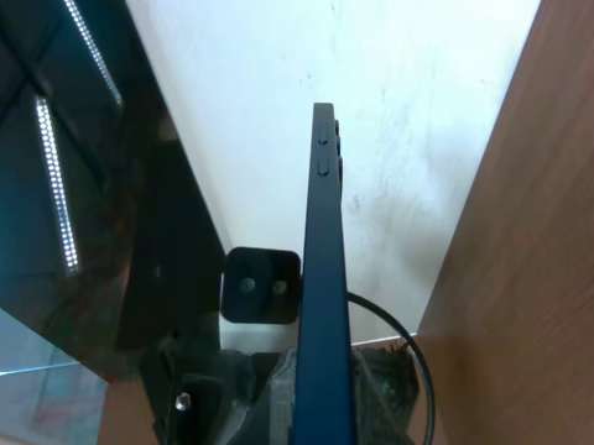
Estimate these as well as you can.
Operator: Guess how far the surface at (526, 41) is from the lens. I need it in meters.
Robot: 0.397 m.
Operator: I'd like to know which is nearer the camera: the surface at (110, 351) or the surface at (411, 220).
Robot: The surface at (411, 220).
Operator: Given 0.9 m, is the surface at (272, 56) nearer the camera than that?
Robot: Yep.
Operator: From the camera's viewpoint, is the surface at (590, 99) closer in than the surface at (490, 144)?
Robot: Yep.
Operator: Judging from the image, how far is the surface at (152, 98) from the surface at (411, 220)? I need it in meters.
Robot: 0.401 m.
Operator: Given 0.8 m, is the surface at (152, 98) nearer the camera than that?
Robot: Yep.
Operator: What distance is there between the surface at (110, 351) and the surface at (490, 144)? I need it in meters.
Robot: 0.963 m.
